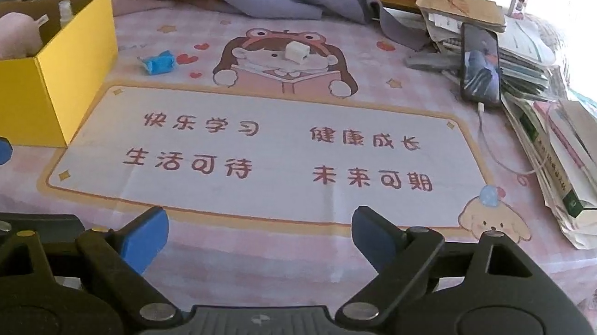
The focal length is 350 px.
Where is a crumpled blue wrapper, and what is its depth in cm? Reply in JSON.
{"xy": [158, 63], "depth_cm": 46.4}
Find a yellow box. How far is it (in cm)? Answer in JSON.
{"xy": [53, 95], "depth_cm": 31.0}
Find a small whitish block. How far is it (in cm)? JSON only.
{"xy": [298, 52], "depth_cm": 50.9}
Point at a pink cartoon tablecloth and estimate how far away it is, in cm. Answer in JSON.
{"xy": [270, 155], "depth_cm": 36.4}
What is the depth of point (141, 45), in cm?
54.2
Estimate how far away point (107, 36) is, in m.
0.454
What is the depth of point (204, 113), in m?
0.412
